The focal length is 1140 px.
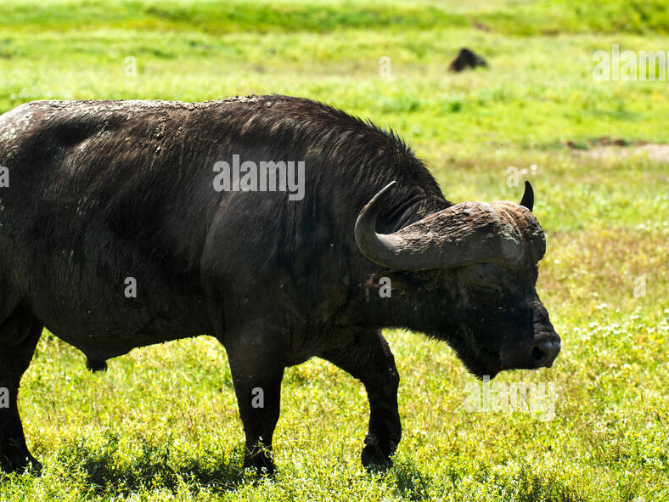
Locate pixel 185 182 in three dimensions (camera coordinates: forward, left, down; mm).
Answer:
(7984, 1046, -483)

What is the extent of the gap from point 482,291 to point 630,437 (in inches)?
93.8

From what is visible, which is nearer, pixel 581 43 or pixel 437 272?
pixel 437 272

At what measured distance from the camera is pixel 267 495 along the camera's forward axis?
7.49m

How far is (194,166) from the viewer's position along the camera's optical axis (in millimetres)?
8024

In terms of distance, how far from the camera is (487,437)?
359 inches

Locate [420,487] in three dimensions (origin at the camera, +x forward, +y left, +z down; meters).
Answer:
(7.86, -0.58, 1.60)

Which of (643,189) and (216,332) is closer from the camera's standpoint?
(216,332)

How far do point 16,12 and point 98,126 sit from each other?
139 feet

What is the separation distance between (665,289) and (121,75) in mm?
22836

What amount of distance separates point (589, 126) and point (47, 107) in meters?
20.5

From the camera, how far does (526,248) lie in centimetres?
746

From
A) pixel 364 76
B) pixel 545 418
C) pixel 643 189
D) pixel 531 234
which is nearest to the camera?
pixel 531 234

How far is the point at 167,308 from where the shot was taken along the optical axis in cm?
807

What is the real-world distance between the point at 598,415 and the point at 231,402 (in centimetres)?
308

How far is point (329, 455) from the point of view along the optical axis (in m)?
8.59

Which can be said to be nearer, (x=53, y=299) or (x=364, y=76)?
(x=53, y=299)

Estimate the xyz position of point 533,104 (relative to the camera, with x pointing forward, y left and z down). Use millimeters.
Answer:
(29552, -5079, -3738)

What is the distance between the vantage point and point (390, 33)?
4679 centimetres

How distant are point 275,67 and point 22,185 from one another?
29.9 meters

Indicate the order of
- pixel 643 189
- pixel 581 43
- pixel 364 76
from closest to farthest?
pixel 643 189, pixel 364 76, pixel 581 43

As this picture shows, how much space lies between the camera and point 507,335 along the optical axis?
7.50 meters

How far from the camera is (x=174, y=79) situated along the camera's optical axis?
104 feet
